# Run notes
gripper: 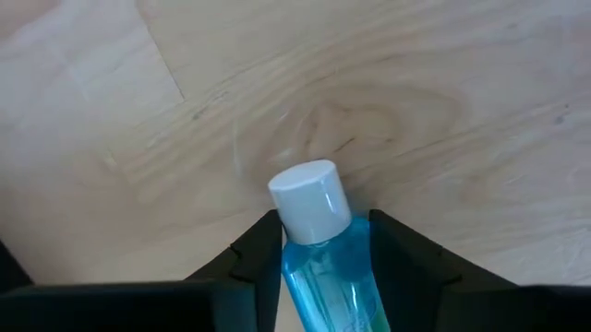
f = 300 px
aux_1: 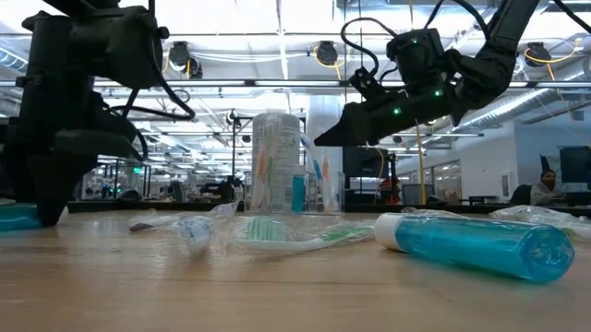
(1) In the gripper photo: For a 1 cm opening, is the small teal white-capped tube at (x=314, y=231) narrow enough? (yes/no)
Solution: No.
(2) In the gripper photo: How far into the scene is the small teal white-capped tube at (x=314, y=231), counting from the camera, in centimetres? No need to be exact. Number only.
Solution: 10
